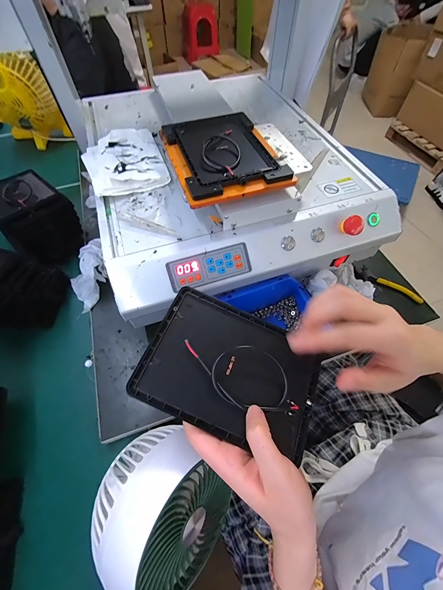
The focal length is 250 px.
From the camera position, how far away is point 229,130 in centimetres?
40.6

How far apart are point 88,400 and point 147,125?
1.811 ft

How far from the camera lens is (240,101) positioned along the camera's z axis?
1.933 feet

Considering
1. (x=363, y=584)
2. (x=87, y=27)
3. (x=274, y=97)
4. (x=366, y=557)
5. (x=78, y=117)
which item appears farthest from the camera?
(x=274, y=97)

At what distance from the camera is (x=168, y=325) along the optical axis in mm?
250

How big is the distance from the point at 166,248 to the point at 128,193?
0.137 meters

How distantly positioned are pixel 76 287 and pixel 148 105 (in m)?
0.445

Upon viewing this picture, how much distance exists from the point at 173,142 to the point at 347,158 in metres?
0.311

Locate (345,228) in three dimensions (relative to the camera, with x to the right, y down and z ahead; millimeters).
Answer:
(184, -99, 377)

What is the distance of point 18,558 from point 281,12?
1045 mm

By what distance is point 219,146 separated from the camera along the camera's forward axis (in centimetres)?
38.4

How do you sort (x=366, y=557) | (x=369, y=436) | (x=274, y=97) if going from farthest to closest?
(x=274, y=97) → (x=369, y=436) → (x=366, y=557)

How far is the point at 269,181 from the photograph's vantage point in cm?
34.0

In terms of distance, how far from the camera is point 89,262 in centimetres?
45.2

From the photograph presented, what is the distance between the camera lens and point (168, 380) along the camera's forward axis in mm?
227

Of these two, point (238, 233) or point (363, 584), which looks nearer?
point (363, 584)

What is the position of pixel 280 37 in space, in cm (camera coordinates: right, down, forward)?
(13.6, -59.4, 58.4)

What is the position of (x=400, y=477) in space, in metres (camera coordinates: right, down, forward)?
(0.205, 0.210, 0.290)

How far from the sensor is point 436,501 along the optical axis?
0.776ft

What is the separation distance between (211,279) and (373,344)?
0.701 feet

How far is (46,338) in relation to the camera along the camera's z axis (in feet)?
1.556

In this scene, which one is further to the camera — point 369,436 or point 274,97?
point 274,97

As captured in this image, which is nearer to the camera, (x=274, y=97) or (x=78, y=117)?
(x=78, y=117)
